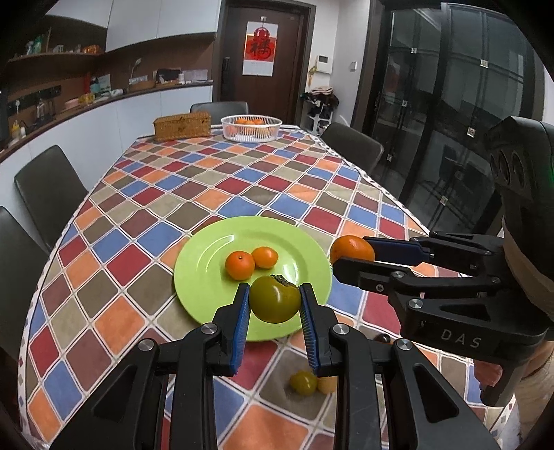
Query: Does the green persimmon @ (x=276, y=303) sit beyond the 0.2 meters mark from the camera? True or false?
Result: false
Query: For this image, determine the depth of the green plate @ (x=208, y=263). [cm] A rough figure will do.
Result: I'd say 30 centimeters.
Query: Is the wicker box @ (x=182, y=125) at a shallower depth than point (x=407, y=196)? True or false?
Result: true
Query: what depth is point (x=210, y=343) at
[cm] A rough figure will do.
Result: Approximately 7 centimeters.
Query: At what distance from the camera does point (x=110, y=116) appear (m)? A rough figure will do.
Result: The depth is 1.13 meters.
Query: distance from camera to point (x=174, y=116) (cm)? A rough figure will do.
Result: Its depth is about 76 centimeters.
